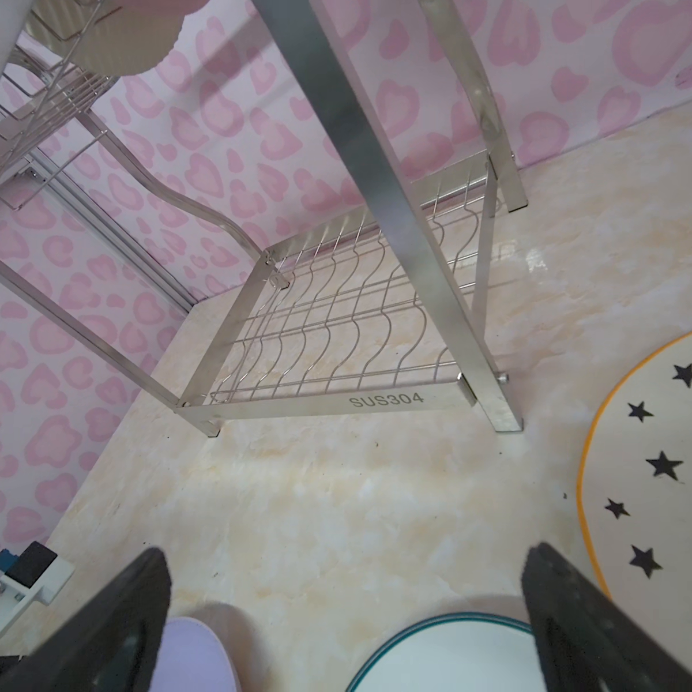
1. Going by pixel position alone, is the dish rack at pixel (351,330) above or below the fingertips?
above
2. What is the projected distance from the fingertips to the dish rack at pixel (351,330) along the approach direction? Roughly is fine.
about 38 cm
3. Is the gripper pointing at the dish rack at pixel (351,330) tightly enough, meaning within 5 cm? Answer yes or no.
no
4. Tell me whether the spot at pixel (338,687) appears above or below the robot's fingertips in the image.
below
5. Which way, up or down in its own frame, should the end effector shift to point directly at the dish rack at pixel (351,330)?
down
